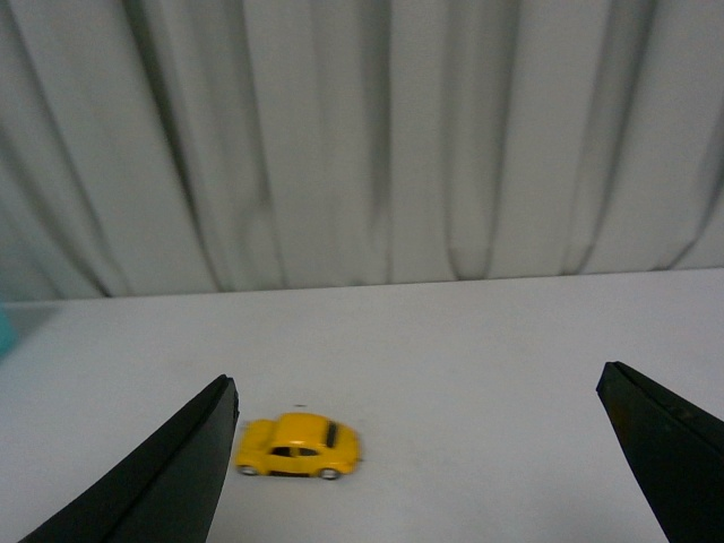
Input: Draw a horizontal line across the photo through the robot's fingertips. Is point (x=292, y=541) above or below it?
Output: below
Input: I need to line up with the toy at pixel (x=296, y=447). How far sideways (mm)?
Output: 60 millimetres left
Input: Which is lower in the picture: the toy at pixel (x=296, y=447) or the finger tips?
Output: the toy at pixel (x=296, y=447)
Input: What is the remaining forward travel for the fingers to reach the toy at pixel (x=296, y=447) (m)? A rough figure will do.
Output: approximately 0.16 metres
